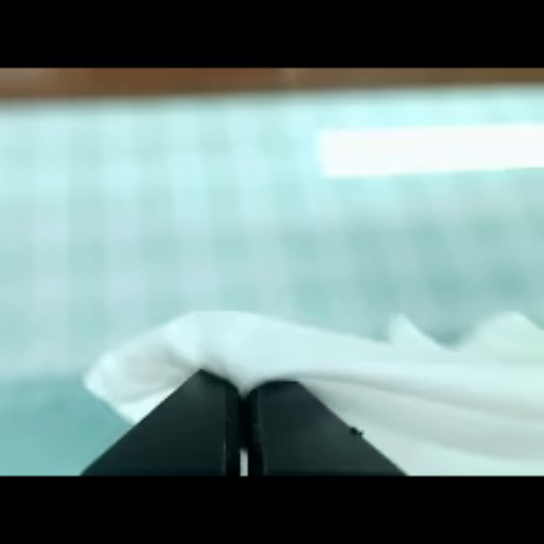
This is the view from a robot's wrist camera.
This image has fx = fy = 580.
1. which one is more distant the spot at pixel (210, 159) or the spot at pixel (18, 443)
The spot at pixel (210, 159)
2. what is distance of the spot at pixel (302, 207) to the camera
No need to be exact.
Roughly 0.67 m
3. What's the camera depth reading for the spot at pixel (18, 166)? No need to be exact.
Roughly 0.65 m
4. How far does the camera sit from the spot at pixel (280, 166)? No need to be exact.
Roughly 0.69 m
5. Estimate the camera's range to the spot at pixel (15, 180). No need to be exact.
Roughly 0.64 m
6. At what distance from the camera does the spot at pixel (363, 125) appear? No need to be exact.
Roughly 0.74 m
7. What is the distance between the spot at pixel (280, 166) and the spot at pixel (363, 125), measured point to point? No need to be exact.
Roughly 0.13 m
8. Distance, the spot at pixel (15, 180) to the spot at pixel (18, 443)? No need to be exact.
Roughly 0.29 m
